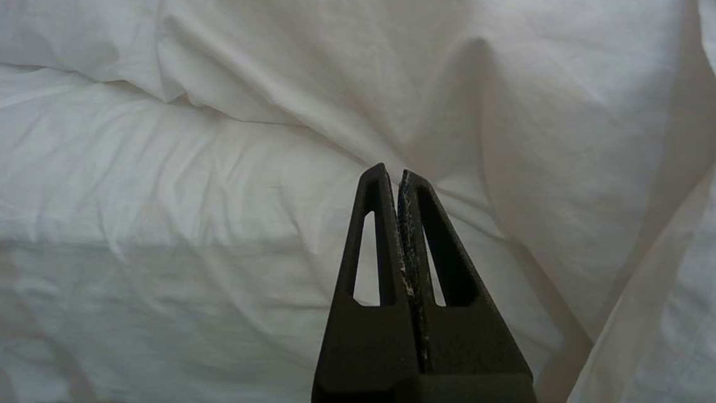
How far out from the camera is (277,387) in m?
0.38

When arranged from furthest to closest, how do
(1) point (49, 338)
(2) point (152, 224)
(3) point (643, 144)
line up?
(1) point (49, 338) > (2) point (152, 224) > (3) point (643, 144)

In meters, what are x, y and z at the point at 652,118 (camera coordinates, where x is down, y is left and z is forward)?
(-0.036, -0.128, 0.171)

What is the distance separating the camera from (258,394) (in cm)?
39.0

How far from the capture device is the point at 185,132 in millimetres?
333

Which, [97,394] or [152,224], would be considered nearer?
[152,224]

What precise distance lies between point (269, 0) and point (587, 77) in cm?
20.7

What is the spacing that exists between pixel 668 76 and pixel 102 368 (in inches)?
19.00

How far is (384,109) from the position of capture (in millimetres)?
240

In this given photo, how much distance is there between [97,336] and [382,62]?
1.107 ft

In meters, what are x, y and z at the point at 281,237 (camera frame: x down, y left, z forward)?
(0.025, 0.053, 0.282)

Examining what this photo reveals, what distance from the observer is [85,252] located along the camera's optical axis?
30.8cm

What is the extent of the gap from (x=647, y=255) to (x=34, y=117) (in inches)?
18.26

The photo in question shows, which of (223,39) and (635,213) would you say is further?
(223,39)

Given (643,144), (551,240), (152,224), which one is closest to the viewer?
(643,144)

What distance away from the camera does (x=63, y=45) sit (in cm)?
39.8

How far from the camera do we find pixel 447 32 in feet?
0.65

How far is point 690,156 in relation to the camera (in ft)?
0.56

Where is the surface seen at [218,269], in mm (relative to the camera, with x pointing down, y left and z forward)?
(50, 102, 297)

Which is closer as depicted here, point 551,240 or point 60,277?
point 551,240

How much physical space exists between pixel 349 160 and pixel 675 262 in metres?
0.19

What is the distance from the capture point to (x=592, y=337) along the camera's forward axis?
0.23 m
